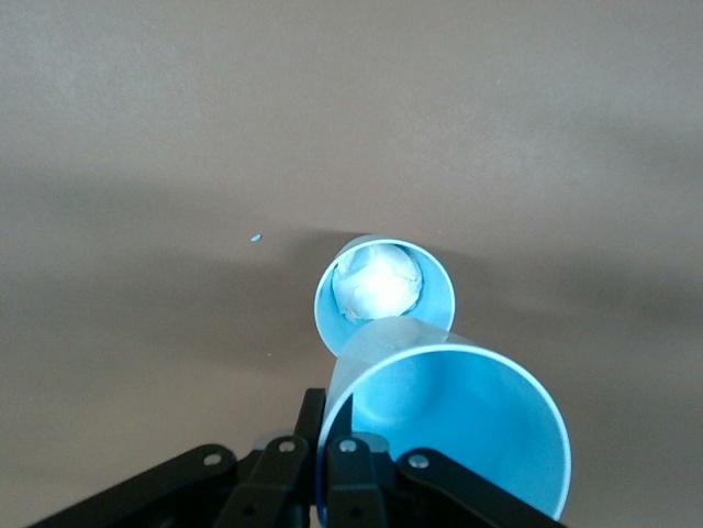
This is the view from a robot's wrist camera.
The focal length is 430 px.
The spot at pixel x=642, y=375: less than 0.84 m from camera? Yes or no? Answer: yes
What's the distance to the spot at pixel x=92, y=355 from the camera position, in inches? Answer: 12.5 in
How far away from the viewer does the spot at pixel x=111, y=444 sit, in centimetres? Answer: 33.5 cm
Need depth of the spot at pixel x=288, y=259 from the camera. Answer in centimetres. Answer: 30.5 cm
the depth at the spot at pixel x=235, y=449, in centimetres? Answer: 33.9 cm
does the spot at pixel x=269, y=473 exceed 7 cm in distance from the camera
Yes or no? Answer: yes
